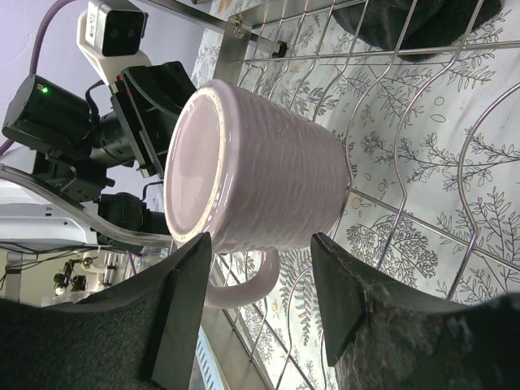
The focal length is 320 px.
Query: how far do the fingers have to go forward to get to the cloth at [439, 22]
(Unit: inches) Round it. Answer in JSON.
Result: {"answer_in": 5}
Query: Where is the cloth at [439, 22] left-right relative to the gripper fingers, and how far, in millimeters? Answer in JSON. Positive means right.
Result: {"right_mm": 111}
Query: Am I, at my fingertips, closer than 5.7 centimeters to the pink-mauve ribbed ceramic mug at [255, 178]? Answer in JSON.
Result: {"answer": true}
